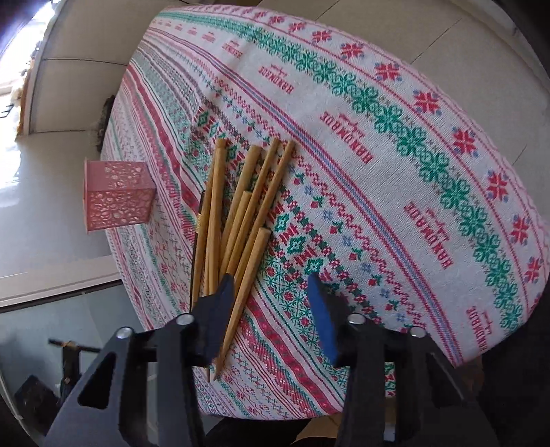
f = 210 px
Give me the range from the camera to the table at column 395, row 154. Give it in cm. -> 9.0 cm
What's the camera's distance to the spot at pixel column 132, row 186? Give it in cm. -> 22.2 cm
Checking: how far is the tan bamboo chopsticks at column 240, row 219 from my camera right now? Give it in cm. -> 15.5 cm
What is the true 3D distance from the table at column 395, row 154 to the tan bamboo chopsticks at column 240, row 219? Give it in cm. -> 11.2 cm
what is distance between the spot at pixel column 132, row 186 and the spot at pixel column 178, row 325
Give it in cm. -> 22.2 cm
